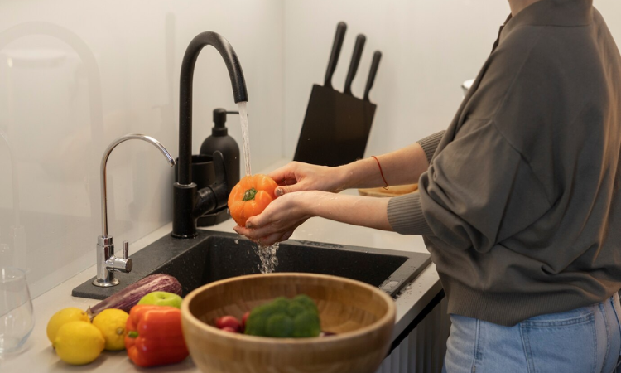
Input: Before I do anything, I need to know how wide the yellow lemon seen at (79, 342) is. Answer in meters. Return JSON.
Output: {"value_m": 0.06}
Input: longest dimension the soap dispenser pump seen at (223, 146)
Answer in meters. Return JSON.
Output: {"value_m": 0.18}
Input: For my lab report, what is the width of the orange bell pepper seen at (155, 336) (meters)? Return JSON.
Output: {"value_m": 0.08}
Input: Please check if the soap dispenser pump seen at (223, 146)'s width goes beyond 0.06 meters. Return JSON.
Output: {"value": true}
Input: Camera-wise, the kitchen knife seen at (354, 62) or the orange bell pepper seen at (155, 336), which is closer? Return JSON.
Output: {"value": "orange bell pepper"}
